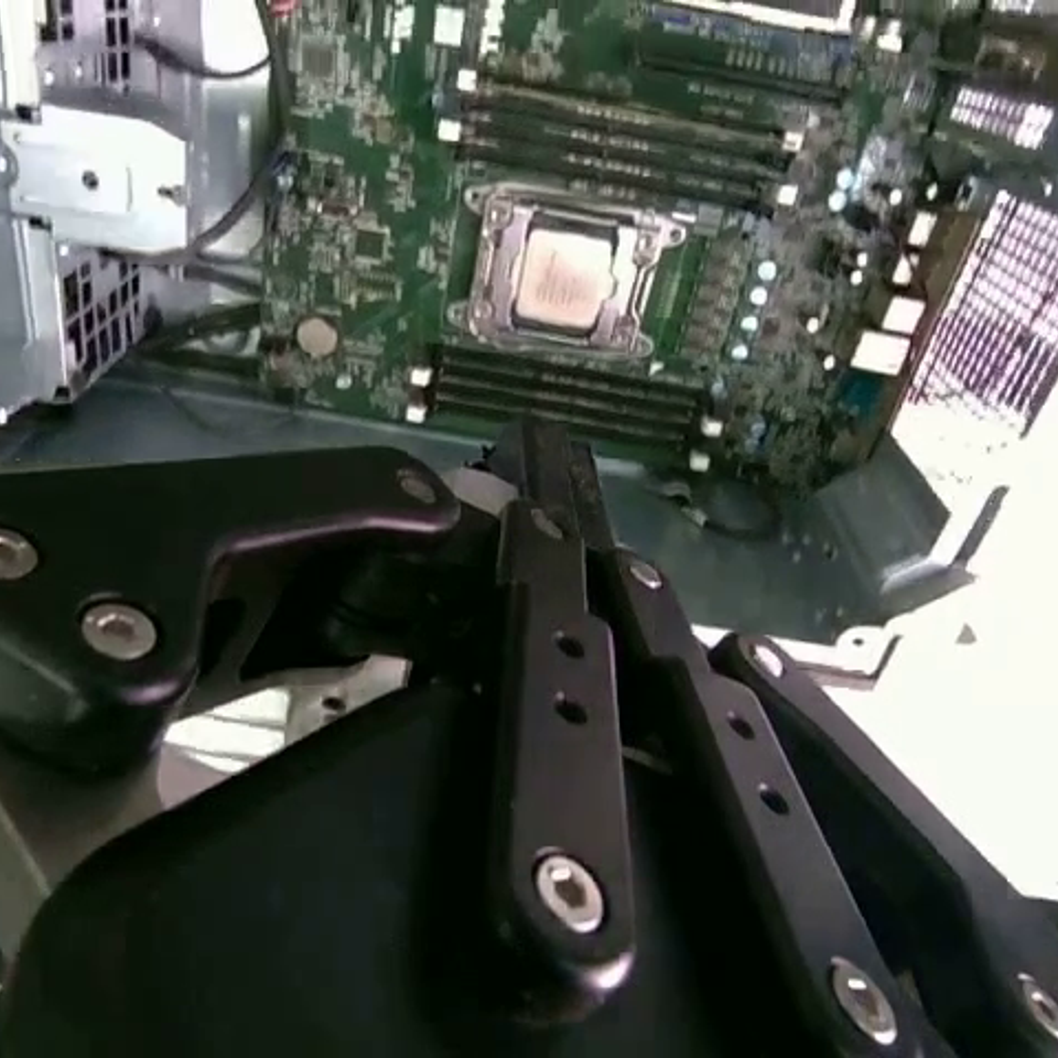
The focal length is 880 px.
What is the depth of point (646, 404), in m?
0.450
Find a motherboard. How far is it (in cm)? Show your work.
Location: (651, 225)
Edge pixels: (275, 186), (963, 259)
Span in the image = sqrt((963 - 275)^2 + (259 - 186)^2) = 692 px
Real span ≈ 30.8 cm
Distance from the camera = focal length * real span / span in the image = 880 * 30.8 / 692 = 39.2 cm
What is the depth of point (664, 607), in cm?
12.0
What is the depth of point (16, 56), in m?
0.306
